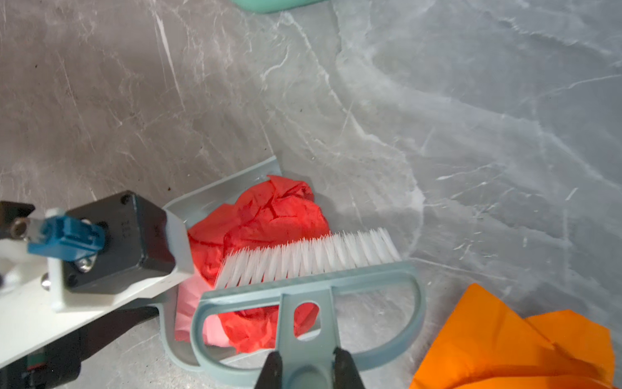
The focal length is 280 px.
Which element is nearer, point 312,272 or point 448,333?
point 312,272

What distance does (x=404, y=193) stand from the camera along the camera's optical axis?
22.2 centimetres

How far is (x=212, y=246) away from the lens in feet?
0.61

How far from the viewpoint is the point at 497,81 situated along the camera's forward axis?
23.8 centimetres

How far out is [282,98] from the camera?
0.27 meters

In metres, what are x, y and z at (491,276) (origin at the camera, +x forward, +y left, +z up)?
(0.196, -0.126, -0.054)

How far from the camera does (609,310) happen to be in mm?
181

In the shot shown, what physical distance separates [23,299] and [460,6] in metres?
0.36

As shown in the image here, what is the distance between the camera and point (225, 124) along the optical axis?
0.27m

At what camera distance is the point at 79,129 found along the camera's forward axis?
294mm

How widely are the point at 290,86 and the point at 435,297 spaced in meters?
0.21

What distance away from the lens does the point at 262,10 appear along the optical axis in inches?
11.48

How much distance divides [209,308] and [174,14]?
1.068 ft

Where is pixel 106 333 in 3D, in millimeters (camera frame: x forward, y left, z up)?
(161, 120, -76)

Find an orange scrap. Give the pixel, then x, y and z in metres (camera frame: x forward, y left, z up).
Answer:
(525, 375), at (0.167, -0.129, -0.102)

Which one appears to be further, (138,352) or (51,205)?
(51,205)

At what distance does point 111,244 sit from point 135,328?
0.16 m

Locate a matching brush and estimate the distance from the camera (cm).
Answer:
[308, 285], 11.6 cm

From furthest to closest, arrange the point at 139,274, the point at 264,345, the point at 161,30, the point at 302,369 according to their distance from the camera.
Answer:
the point at 161,30 → the point at 264,345 → the point at 139,274 → the point at 302,369
